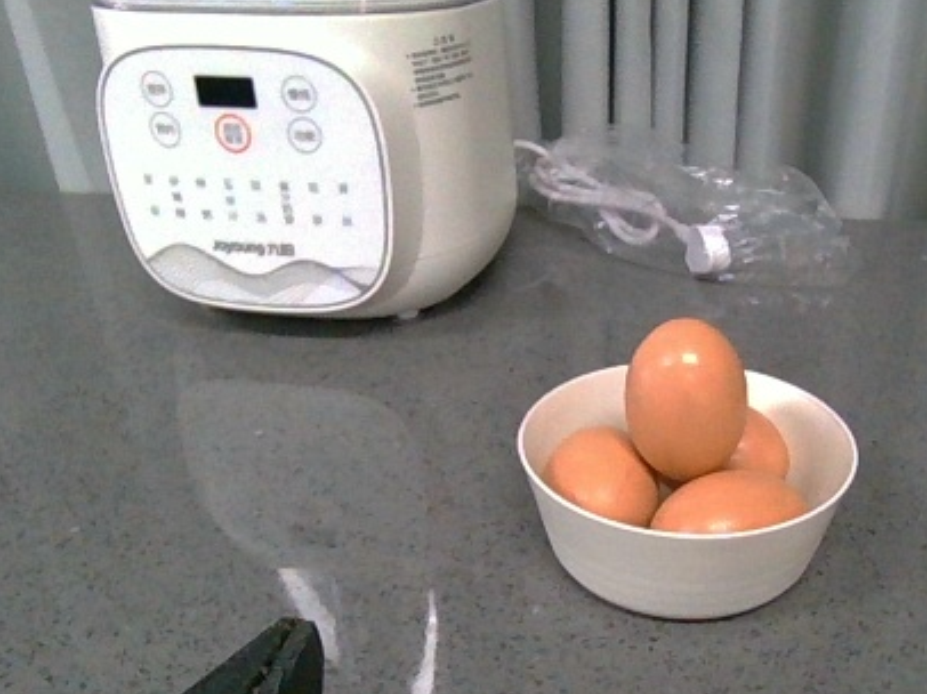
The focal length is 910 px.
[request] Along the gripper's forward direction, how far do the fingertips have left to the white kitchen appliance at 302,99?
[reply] 37.2 centimetres
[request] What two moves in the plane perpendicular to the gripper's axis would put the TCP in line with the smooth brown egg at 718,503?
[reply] Right 3.0 centimetres, down 9.6 centimetres
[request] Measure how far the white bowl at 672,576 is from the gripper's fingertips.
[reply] 18.8 centimetres
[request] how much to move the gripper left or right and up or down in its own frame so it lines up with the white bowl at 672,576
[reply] Right 1.4 centimetres, down 11.1 centimetres
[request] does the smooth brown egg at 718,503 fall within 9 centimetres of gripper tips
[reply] No
